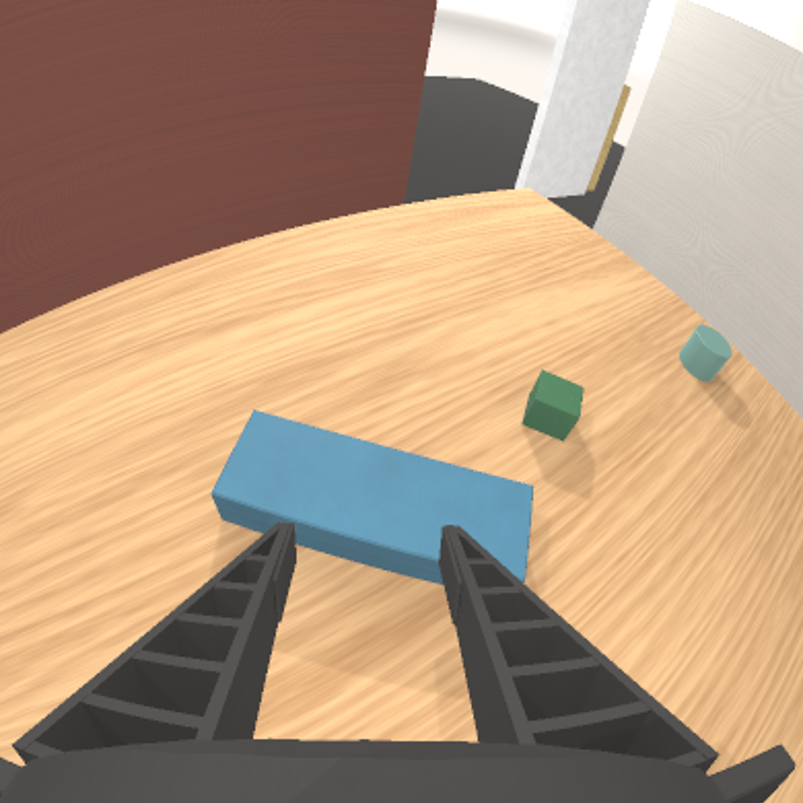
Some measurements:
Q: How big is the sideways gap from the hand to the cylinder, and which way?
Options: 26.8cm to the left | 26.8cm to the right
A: 26.8cm to the right
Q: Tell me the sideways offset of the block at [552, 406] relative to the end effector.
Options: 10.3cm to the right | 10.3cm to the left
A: 10.3cm to the right
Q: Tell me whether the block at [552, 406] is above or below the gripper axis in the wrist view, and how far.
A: 0.4cm up.
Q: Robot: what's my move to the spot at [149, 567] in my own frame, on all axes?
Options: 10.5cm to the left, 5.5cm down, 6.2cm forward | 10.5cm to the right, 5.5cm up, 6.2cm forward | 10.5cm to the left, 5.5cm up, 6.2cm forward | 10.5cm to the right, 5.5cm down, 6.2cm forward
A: 10.5cm to the left, 5.5cm down, 6.2cm forward
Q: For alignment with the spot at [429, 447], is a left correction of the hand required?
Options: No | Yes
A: No
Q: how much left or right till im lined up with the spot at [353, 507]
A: 0.7cm to the left.
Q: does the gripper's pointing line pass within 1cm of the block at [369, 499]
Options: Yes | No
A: No
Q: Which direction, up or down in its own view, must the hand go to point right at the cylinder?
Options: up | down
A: up
